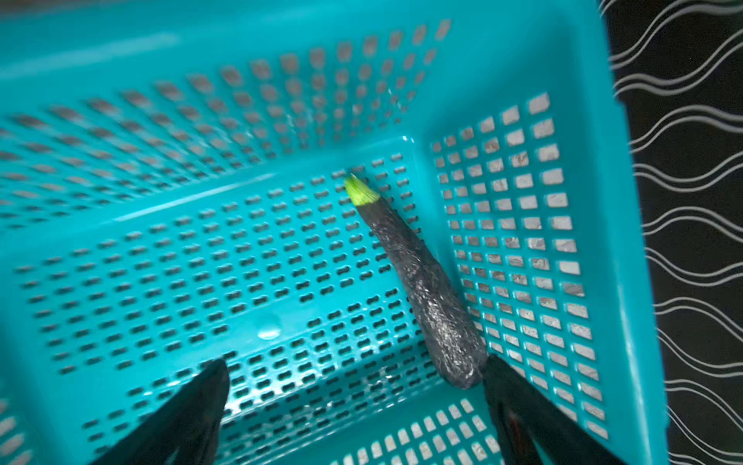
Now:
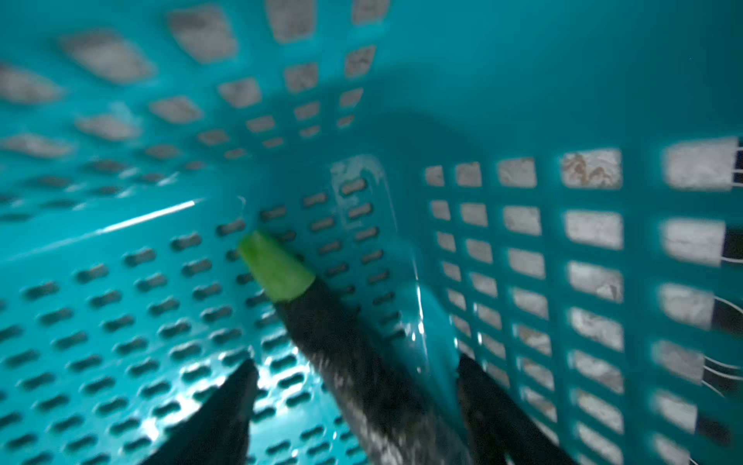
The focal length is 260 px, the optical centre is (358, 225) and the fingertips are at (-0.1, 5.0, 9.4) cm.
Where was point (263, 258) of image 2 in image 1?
[357, 184]
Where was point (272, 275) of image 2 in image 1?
[361, 193]
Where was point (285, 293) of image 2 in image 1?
[368, 201]
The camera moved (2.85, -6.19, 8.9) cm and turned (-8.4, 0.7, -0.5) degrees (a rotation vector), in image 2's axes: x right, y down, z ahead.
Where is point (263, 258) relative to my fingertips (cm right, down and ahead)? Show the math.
Same point in image 1: (357, 184)
Lens distortion: small
With the camera's turn undone = (357, 184) rotated by (8.4, -0.7, 0.5) degrees = (354, 144)
Disparity in y = 144 - 258 = -114 px
Pixels from centre = 144 - 225 = -81 px
Depth = (focal length · move down - pixels from centre · move ahead) / disparity = (260 · (-6.19) - (-81) · 8.9) / (-114) = (-1609.4 - (-720.9)) / (-114) = -888.5 / (-114) = 7.8 cm
Right of the camera = (x - centre x) · depth / focal length = (263 - 358) · 7.8 / 260 = -2.9 cm
Down from the camera = (y - centre y) · depth / focal length = (258 - 225) · 7.8 / 260 = 1.0 cm
From the fingertips = (right, down, depth) - fingertips = (-2.9, 1.0, 7.8) - (-0.1, 5.0, 9.4) = (-2.8, -4.0, -1.6) cm
Would the fingertips close on that exact spot? no
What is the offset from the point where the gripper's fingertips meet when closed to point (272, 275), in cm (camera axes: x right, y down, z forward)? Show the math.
Same point in image 1: (361, 193)
Lens distortion: small
With the camera's turn undone = (361, 193) rotated by (8.4, -0.7, 0.5) degrees = (358, 153)
Disparity in y = 153 - 275 = -122 px
Pixels from centre = 153 - 225 = -72 px
Depth = (focal length · move down - pixels from centre · move ahead) / disparity = (260 · (-6.19) - (-72) · 8.9) / (-122) = (-1609.4 - (-640.8)) / (-122) = -968.6 / (-122) = 7.9 cm
Right of the camera = (x - centre x) · depth / focal length = (272 - 358) · 7.9 / 260 = -2.6 cm
Down from the camera = (y - centre y) · depth / focal length = (275 - 225) · 7.9 / 260 = 1.5 cm
From the fingertips = (right, down, depth) - fingertips = (-2.6, 1.5, 7.9) - (-0.1, 5.0, 9.4) = (-2.5, -3.5, -1.5) cm
Would the fingertips close on that exact spot? no
